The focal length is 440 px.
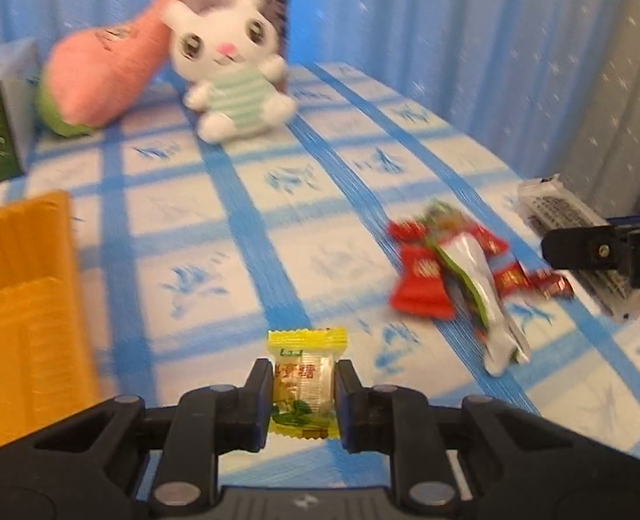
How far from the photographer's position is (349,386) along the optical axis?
0.364 feet

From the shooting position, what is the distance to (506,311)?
307 mm

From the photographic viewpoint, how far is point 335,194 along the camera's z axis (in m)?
0.43

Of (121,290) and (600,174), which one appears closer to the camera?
(121,290)

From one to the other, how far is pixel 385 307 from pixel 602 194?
3.695 feet

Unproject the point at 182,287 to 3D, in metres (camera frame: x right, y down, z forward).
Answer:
(-0.106, 0.021, 0.325)

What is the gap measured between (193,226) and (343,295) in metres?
0.15

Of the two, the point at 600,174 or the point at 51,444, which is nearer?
the point at 51,444

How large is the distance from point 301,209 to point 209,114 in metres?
0.17

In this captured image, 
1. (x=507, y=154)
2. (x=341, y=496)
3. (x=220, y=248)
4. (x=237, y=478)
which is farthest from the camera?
(x=507, y=154)

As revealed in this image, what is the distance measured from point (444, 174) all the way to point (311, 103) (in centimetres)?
23.5

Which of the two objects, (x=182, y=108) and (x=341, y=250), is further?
(x=182, y=108)

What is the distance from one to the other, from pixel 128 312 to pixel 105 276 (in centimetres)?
4.7

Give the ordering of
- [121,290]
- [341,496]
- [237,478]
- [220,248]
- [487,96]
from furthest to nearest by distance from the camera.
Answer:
[487,96], [220,248], [121,290], [237,478], [341,496]

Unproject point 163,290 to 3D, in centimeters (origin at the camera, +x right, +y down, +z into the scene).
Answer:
(-12.1, 2.4, 32.0)

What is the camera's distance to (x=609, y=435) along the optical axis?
0.25 m

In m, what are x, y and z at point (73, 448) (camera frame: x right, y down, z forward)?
(-0.052, 0.040, 0.075)

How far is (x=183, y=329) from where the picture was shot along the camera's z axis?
29.7cm

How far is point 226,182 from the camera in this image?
43.0cm

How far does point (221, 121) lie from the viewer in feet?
1.52

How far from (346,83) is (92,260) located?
1.674ft

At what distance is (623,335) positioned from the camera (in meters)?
0.32

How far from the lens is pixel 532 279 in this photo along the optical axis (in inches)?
13.64
